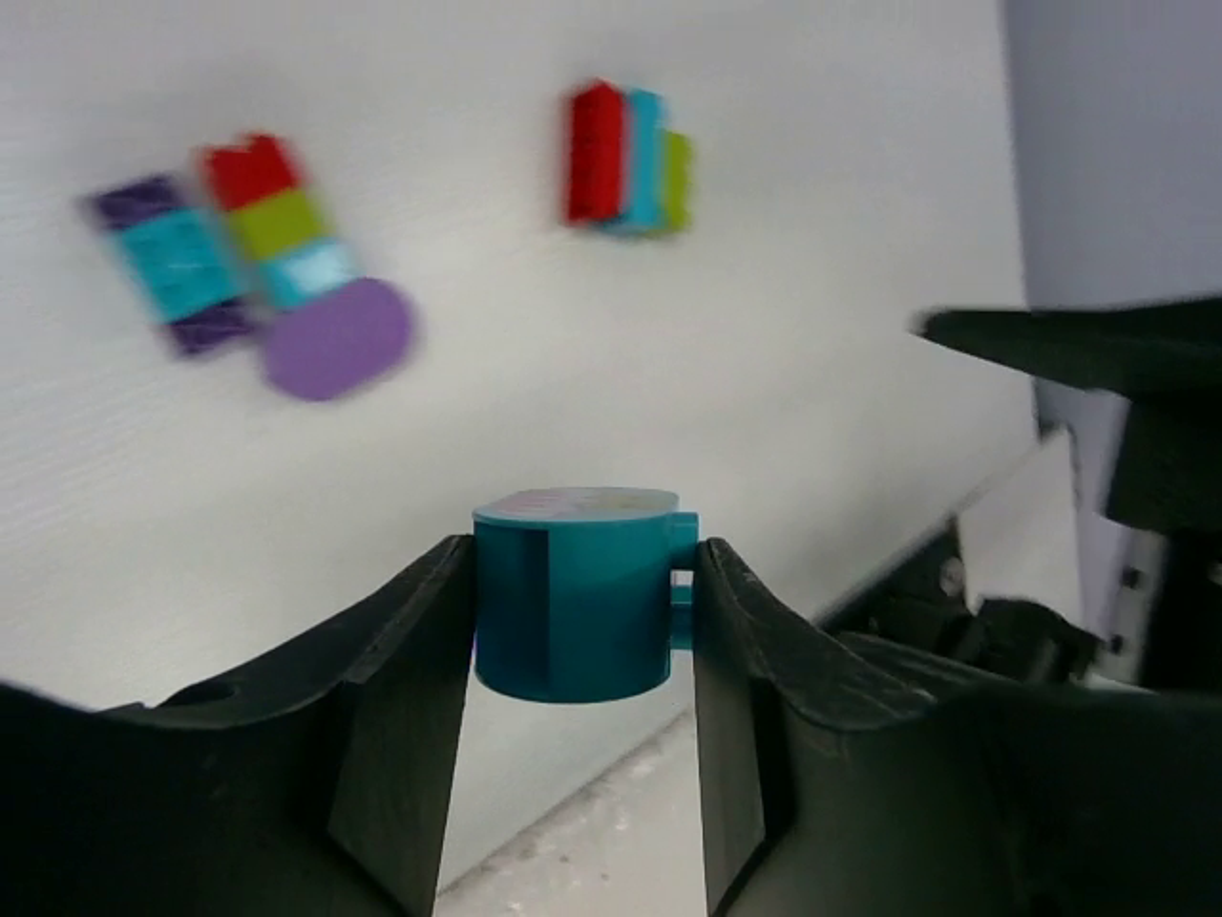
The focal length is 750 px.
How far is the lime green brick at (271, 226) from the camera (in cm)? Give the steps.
Physical size ≈ 3.1 cm
Edge pixels: (238, 240), (316, 208)
Size in the image = √((316 - 238)² + (240 - 208)²) = 84 px
Distance from the camera = focal length × physical size / size in the image = 750 × 3.1 / 84 = 27.7 cm
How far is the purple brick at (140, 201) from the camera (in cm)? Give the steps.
Physical size ≈ 2.6 cm
Edge pixels: (100, 215), (176, 189)
Size in the image = √((176 - 100)² + (215 - 189)²) = 80 px
Distance from the camera = focal length × physical size / size in the image = 750 × 2.6 / 80 = 24.4 cm
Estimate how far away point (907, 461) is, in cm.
56.6
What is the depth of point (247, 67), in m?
0.29
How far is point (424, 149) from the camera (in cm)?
33.3
